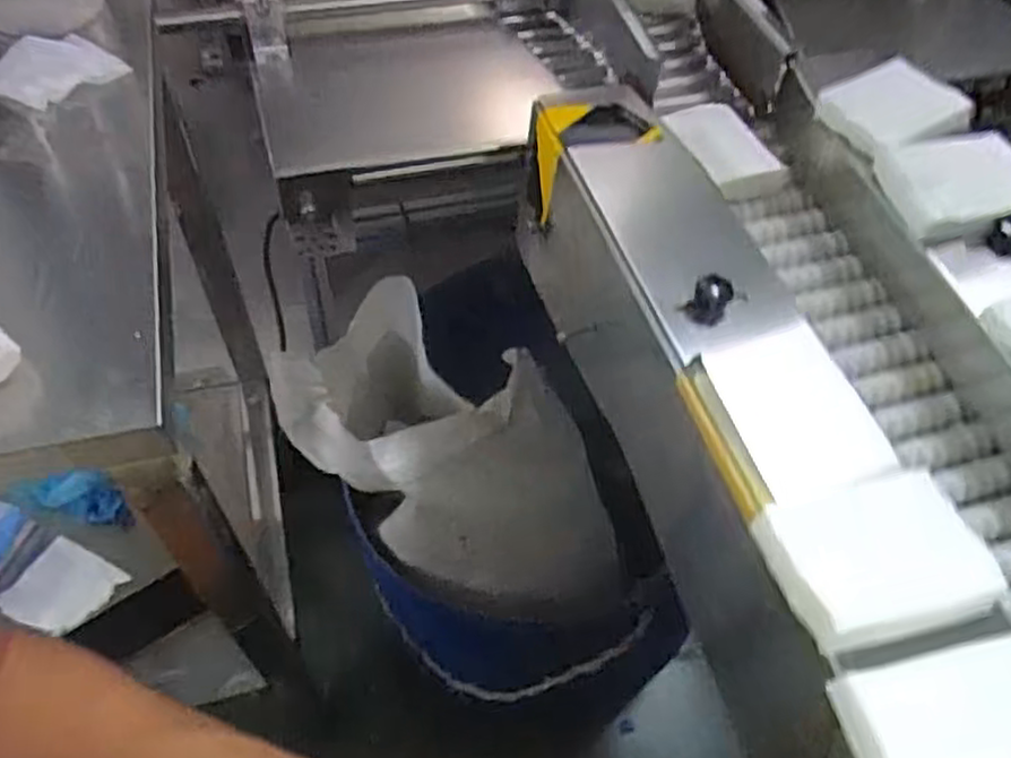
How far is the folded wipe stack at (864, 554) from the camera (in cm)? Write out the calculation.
Edge pixels: (779, 590), (977, 536)
True size ≈ 10.1 cm
Apparent size = √((977 − 779)² + (590 − 536)²) = 205 px
Focal length ≈ 790 px
Distance from the camera = focal length × true size ÷ apparent size = 790 × 10.1 ÷ 205 = 38.9 cm
